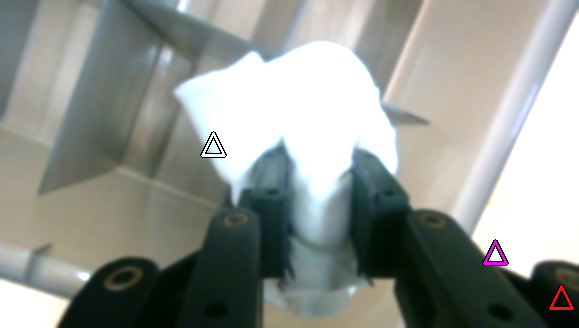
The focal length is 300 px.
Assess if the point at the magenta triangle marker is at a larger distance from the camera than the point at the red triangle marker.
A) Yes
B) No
A) Yes
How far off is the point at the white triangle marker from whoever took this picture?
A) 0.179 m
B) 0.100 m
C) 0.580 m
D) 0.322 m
B) 0.100 m
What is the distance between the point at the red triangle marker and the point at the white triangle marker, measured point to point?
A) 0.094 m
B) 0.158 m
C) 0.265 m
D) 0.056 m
A) 0.094 m
